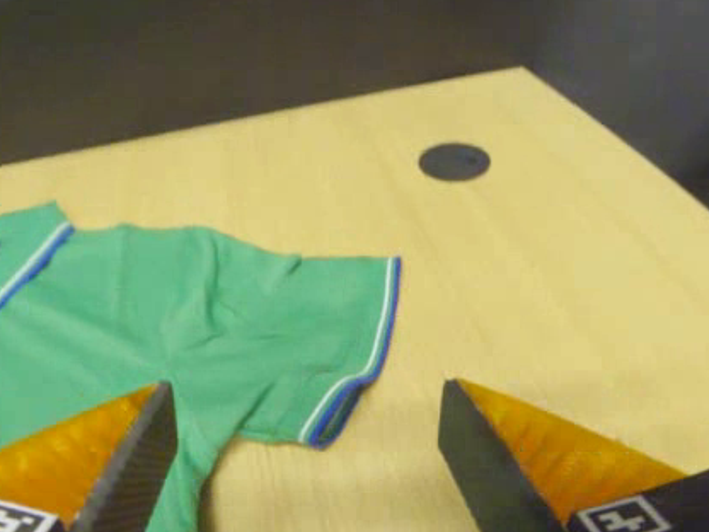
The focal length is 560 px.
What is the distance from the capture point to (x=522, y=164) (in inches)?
15.14

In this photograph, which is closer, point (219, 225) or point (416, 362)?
point (416, 362)

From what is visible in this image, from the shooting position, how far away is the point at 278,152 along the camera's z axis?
0.426 meters

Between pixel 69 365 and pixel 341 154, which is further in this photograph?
pixel 341 154

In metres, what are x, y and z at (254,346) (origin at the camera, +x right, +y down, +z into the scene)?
(-0.048, 0.047, 0.269)

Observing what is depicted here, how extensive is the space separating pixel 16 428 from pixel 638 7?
57.9 cm

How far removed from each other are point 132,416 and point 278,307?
0.159 m

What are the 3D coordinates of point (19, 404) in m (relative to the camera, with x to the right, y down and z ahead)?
(-0.168, 0.093, 0.241)

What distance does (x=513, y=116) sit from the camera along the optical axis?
0.432 m

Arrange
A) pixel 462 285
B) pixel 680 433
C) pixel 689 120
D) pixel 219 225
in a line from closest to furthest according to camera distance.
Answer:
pixel 680 433
pixel 462 285
pixel 219 225
pixel 689 120

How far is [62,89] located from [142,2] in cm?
11.7

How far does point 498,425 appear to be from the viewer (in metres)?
0.127

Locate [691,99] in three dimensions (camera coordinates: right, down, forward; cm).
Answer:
(33.9, -16.3, 44.7)

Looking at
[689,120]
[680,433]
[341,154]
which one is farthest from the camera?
[689,120]

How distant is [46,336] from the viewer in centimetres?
28.0

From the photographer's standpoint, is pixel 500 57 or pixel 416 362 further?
pixel 500 57

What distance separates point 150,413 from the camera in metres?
0.134

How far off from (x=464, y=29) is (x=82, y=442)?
45.3 cm

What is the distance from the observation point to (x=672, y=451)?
0.716 ft

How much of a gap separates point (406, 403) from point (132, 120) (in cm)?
36.0

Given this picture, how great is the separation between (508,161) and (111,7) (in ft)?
1.087

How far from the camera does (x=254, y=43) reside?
0.403 metres

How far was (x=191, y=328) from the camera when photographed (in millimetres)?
284
